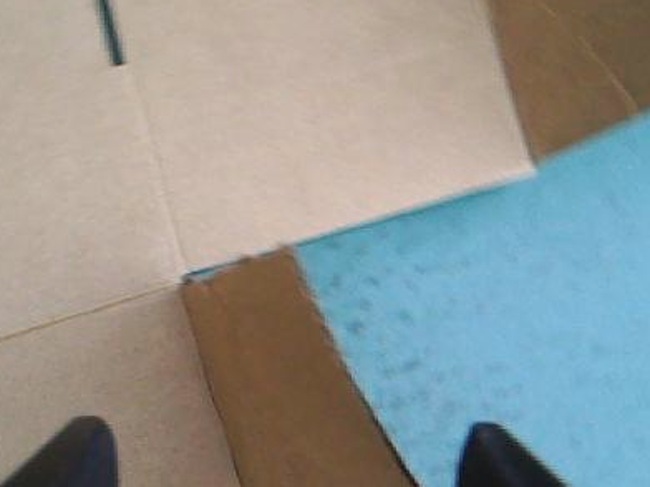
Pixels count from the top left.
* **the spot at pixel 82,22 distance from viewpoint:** 21.7 centimeters
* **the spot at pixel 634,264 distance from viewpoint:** 24.4 centimeters
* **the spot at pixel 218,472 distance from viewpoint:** 20.7 centimeters
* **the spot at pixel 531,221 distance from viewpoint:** 24.0 centimeters
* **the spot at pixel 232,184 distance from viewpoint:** 21.9 centimeters
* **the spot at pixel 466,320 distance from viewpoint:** 23.1 centimeters
